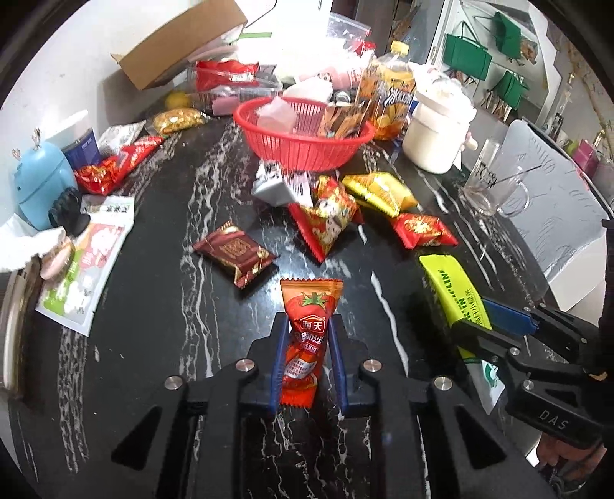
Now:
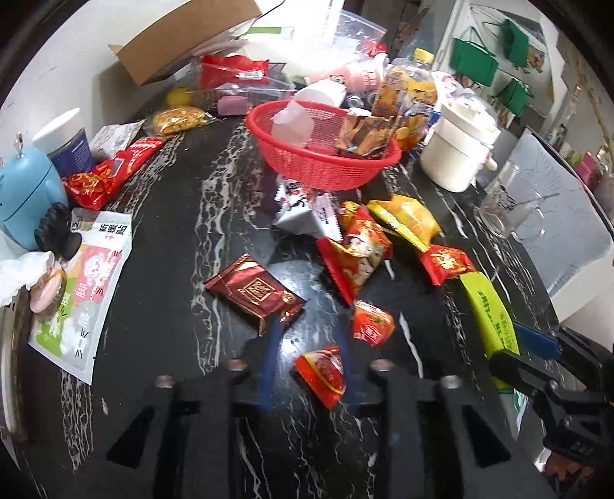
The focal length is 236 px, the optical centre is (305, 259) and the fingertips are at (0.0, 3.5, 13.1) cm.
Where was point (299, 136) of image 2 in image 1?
[281, 125]
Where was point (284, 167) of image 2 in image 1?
[265, 150]
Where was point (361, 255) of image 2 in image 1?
[327, 216]
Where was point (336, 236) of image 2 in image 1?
[307, 203]
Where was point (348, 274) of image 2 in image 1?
[317, 233]
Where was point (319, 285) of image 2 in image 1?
[293, 246]
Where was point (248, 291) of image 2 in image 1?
[228, 248]
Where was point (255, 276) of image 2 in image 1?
[235, 237]
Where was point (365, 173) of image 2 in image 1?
[339, 152]
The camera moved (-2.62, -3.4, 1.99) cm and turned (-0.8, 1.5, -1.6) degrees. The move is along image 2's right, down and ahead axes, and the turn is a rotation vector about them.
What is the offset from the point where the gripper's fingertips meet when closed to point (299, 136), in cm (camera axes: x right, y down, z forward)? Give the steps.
Match in image 1: (281, 125)
Lens distortion: too large to triangulate
Estimated depth ≈ 24.3 cm
Right of the camera ≈ -0.7 cm
Down from the camera ≈ -14.1 cm
Offset = (right, down, depth) - fingertips = (-0.7, -14.1, 24.3) - (0.0, 3.5, 13.1) = (-0.7, -17.6, 11.2) cm
Between the fingers? no
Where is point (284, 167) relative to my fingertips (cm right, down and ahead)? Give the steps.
Match in image 1: (265, 150)
Lens distortion: too large to triangulate
Estimated depth ≈ 21.9 cm
Right of the camera ≈ -2.1 cm
Down from the camera ≈ -9.1 cm
Offset = (right, down, depth) - fingertips = (-2.1, -9.1, 21.9) - (0.0, 3.5, 13.1) = (-2.1, -12.6, 8.8) cm
Between the fingers? no
